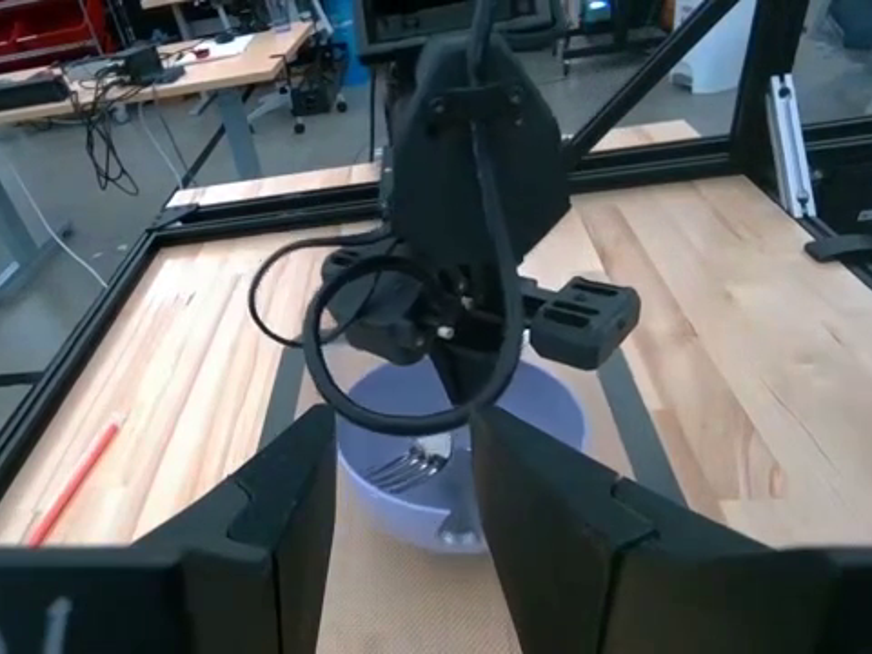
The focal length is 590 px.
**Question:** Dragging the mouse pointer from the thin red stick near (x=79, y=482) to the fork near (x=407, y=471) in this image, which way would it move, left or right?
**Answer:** Right.

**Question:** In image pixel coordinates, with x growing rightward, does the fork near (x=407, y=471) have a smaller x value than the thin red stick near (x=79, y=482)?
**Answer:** No.

